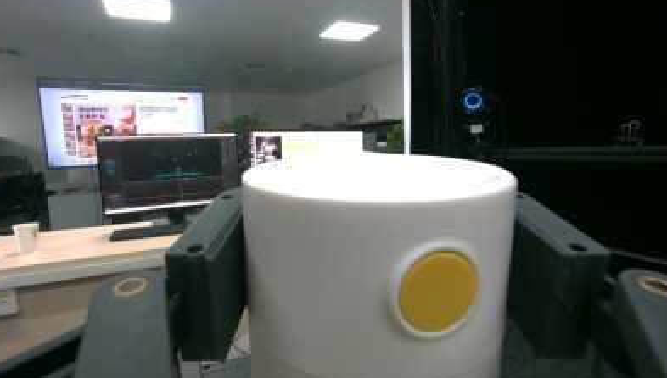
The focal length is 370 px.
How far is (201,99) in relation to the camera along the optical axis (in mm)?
4191

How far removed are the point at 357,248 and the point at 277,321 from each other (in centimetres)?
2.4

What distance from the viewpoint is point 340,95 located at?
241.73 inches

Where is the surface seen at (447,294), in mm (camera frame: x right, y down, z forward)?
(20, 19, 65)

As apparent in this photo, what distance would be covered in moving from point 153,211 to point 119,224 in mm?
208

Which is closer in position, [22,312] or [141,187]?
[22,312]

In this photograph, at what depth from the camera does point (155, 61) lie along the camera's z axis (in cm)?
468.1

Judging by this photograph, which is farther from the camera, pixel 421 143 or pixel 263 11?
pixel 263 11

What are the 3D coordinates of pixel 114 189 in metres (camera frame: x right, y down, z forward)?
(-0.924, 0.000, 1.562)

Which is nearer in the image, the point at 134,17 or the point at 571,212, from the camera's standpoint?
the point at 571,212

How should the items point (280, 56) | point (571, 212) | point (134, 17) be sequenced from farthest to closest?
point (280, 56), point (134, 17), point (571, 212)

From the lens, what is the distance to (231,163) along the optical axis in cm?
172.6

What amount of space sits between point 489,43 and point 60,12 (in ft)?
12.831

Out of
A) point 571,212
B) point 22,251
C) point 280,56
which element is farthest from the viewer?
point 280,56

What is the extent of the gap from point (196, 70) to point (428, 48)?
171.63 inches

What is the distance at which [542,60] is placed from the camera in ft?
3.214

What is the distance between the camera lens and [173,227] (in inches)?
59.19

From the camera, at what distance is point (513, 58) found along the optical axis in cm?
105.4

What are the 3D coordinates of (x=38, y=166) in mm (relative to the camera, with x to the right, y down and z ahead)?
(-3574, -267, 4478)

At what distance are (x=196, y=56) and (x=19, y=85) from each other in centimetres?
205.7

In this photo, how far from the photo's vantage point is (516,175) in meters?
1.091

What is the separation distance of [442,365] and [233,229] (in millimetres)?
50

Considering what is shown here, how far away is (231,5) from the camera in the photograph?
11.421ft
